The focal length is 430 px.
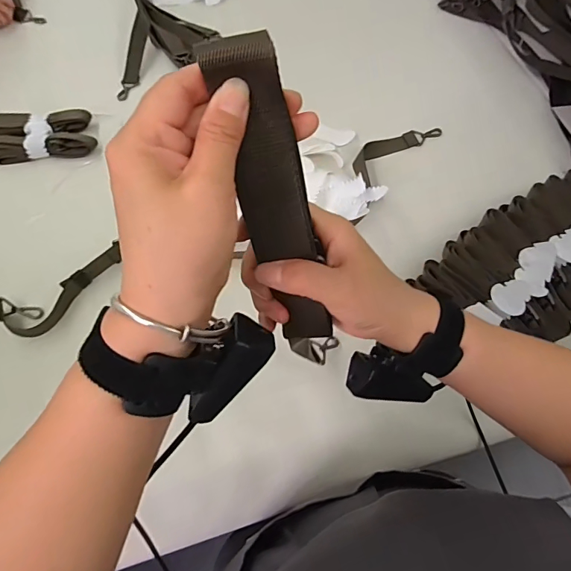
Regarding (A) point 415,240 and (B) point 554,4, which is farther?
(B) point 554,4

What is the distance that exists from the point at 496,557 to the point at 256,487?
1.217 feet

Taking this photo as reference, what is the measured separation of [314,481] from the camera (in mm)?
572

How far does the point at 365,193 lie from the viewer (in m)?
0.730

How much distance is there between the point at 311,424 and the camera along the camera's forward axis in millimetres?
585

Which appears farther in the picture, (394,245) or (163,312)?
(394,245)

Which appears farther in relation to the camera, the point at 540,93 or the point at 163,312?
the point at 540,93

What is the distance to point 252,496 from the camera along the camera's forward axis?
56.8 centimetres

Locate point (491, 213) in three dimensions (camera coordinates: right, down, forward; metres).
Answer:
(0.323, -0.112, 0.630)

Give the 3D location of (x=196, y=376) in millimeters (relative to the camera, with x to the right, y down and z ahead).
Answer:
(-50, 52, 258)

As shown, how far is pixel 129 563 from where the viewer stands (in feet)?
1.480

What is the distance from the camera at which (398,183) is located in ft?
2.478

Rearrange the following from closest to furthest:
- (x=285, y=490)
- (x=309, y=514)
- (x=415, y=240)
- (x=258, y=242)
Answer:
(x=258, y=242), (x=309, y=514), (x=285, y=490), (x=415, y=240)

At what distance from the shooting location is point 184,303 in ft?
0.700

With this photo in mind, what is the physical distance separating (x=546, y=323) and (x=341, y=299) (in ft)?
1.417

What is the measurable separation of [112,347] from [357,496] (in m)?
0.352

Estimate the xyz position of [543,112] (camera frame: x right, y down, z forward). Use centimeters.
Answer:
(53.6, -35.8, 81.1)

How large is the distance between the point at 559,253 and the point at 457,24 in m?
0.732

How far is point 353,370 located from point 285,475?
0.297 m

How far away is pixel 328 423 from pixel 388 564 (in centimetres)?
32.2

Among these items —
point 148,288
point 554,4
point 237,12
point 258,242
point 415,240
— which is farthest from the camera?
point 237,12

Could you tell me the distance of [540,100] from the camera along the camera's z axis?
0.830 m

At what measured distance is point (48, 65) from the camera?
1.149 m
